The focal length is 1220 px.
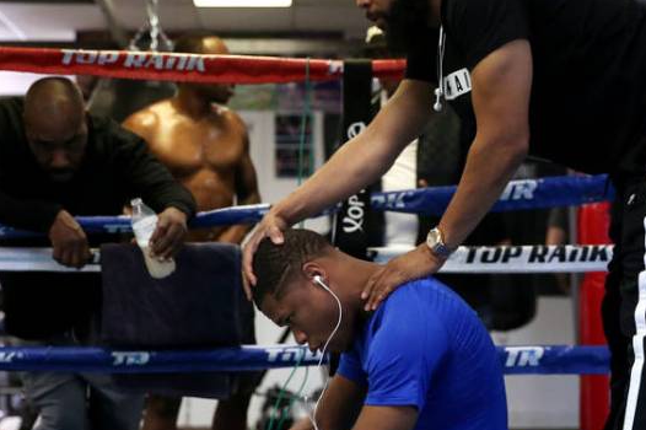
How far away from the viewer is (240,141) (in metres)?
4.98

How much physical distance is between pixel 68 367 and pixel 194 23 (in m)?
7.08

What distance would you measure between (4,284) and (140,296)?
2.21 feet

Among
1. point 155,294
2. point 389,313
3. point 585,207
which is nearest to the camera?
point 389,313

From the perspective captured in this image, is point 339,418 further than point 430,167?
No

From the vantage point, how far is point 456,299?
88.2 inches

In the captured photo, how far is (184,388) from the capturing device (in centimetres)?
335

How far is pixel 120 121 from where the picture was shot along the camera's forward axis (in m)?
5.93

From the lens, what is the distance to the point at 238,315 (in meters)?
3.30

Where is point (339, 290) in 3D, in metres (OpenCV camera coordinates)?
(0.03, 0.13, 2.18)

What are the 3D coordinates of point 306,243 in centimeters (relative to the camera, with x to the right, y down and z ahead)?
(-3, 5, 220)

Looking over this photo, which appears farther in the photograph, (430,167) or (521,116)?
(430,167)

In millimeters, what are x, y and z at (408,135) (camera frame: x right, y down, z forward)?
(182, -169, 2594)

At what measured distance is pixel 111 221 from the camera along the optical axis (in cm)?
340

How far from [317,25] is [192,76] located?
21.9 feet

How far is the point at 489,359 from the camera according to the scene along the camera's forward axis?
221 centimetres

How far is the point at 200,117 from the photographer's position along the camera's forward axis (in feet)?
16.4

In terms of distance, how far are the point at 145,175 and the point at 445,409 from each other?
5.54 feet

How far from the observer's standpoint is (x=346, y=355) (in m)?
2.28

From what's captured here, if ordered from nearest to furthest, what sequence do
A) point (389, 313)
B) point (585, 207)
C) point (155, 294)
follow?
point (389, 313) < point (155, 294) < point (585, 207)

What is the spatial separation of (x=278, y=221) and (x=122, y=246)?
1.04 metres

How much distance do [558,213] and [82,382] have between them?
4.05 metres

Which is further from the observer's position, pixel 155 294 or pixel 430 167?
pixel 430 167
